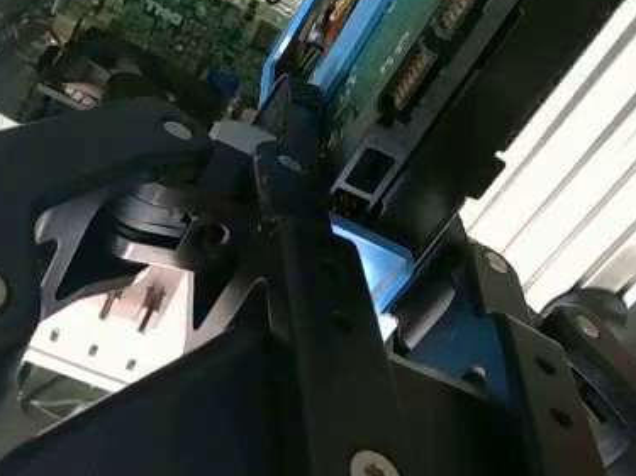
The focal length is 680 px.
> Report the depth value at the surface at <597, 202>. Report lengths in m. Answer in JSON.
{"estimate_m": 0.558}
> Report the depth value at the surface at <285, 312>. Report lengths in m. Answer in JSON.
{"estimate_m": 0.082}
> Report the depth value at the surface at <533, 83>. Report lengths in m. Answer in JSON.
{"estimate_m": 0.112}
> Report the depth value at the surface at <16, 165>. Report lengths in m. Answer in JSON.
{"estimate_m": 0.085}
